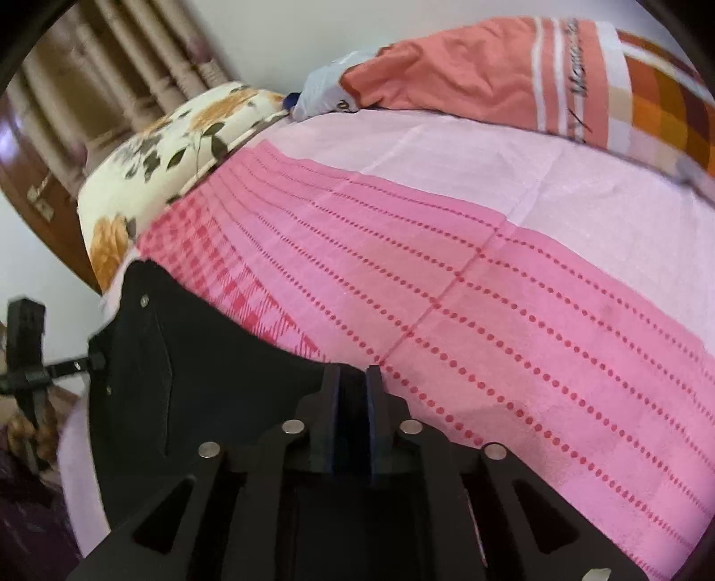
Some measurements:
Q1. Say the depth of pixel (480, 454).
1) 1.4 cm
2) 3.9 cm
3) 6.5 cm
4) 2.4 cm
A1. 3)

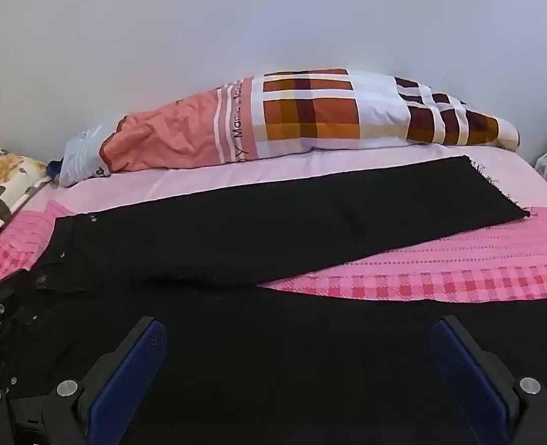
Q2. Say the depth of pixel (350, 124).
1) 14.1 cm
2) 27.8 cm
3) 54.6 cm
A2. 3)

